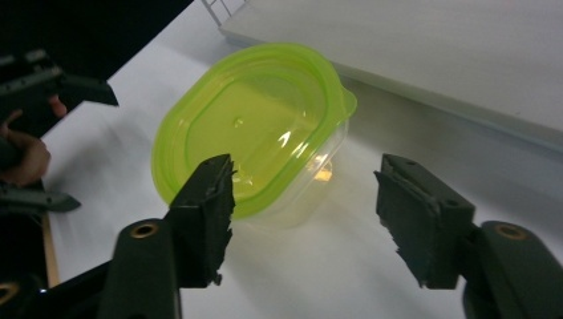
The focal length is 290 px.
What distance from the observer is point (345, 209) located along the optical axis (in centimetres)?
16.5

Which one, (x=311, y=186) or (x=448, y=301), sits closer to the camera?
(x=448, y=301)

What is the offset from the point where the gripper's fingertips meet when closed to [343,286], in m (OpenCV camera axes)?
(0.023, 0.058, 0.033)

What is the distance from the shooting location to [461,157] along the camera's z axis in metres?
0.152

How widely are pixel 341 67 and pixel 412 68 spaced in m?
0.048

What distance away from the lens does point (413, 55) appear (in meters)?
0.180

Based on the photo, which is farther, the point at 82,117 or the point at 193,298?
the point at 82,117

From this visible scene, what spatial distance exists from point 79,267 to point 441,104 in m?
0.288

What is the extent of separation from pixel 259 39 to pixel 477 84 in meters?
0.182

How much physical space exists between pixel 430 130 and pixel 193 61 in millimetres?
261

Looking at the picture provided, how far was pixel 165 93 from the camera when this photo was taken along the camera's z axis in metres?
0.313

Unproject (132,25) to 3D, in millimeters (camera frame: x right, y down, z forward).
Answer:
(-541, -484, 1041)

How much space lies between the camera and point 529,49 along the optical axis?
15.0cm

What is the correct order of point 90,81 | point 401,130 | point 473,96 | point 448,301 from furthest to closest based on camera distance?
point 90,81
point 401,130
point 473,96
point 448,301

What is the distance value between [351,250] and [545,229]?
8.3 cm

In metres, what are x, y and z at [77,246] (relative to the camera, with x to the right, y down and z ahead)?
(-0.173, 0.074, 0.244)

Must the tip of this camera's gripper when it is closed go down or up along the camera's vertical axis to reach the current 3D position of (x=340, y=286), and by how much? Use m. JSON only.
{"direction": "down", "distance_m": 0.058}

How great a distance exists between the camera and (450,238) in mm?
69

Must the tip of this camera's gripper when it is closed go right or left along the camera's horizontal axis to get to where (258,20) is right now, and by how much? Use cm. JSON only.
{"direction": "left", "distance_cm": 3.1}

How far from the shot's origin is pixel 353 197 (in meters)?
0.167

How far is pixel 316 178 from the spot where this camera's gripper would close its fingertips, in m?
0.072

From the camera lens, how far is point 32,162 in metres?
0.265

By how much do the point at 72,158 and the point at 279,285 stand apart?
0.979 ft

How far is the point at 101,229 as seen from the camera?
0.244 m

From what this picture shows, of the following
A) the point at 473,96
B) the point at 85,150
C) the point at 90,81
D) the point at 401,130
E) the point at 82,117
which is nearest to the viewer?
the point at 473,96

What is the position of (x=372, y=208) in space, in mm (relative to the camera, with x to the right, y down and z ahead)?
(50, 27, 159)

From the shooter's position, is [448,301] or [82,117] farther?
[82,117]
